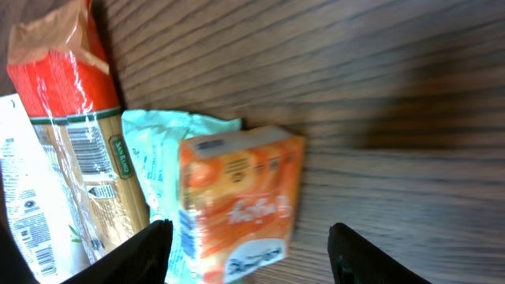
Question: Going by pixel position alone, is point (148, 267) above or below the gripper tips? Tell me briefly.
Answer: Point (148, 267) appears below the gripper tips in the picture.

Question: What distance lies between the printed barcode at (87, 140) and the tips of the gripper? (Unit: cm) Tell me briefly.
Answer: It's 14.3 centimetres.

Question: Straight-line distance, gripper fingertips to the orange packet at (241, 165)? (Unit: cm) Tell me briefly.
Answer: Estimated at 2.7 centimetres.

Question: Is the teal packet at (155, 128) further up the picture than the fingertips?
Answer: Yes.

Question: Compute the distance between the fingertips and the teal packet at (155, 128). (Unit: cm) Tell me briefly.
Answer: It measures 8.8 centimetres.

